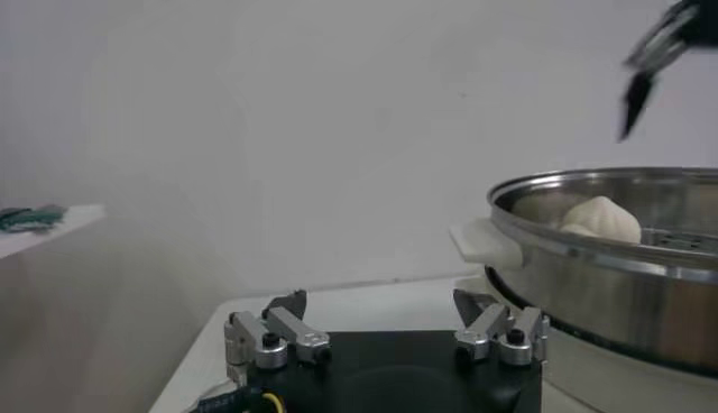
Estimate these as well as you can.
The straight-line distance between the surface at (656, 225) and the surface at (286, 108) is fifty-three centimetres.
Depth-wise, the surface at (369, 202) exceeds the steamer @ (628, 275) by forty-four centimetres.
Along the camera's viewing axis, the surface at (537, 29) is fifty-nine centimetres out.
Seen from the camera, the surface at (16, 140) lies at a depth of fifty-nine centimetres.
